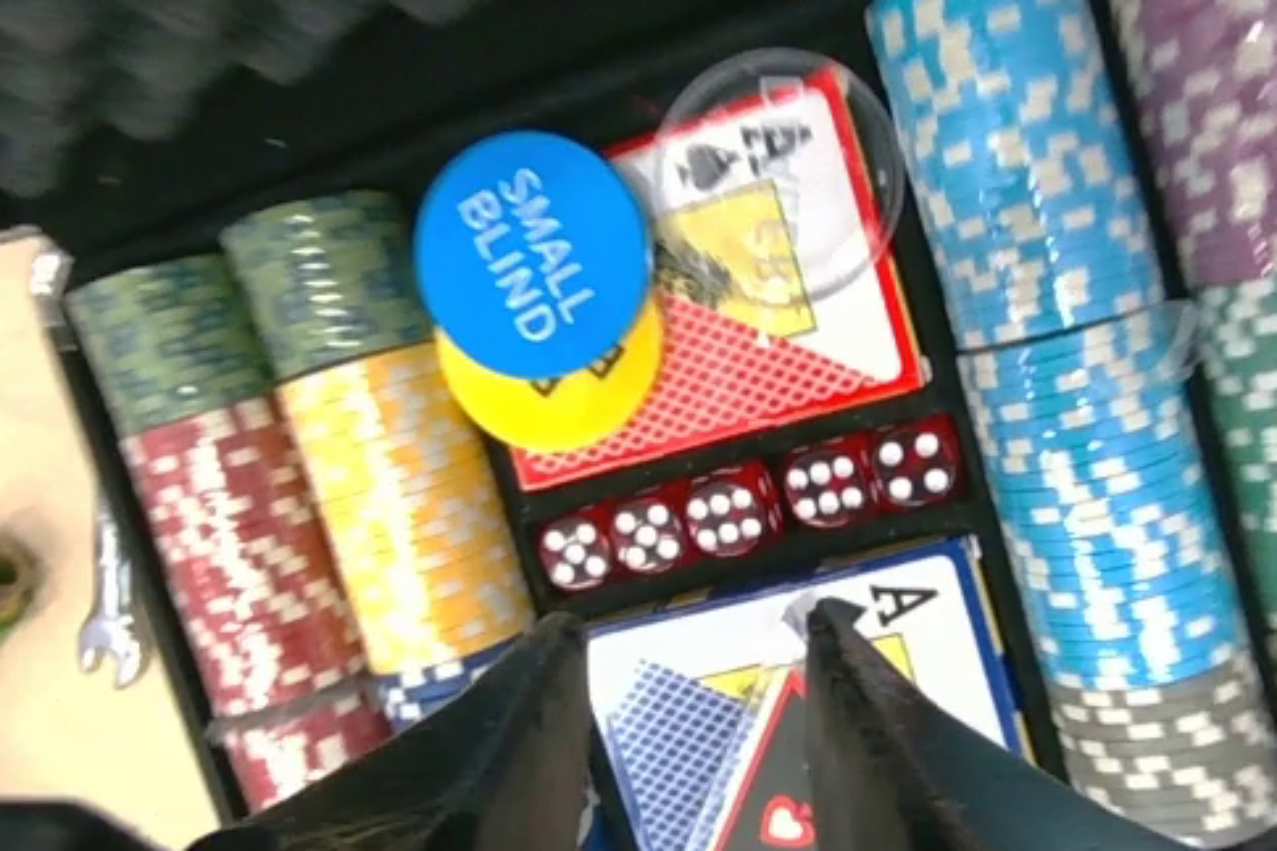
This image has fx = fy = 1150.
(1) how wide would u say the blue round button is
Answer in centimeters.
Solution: Around 4.9 cm
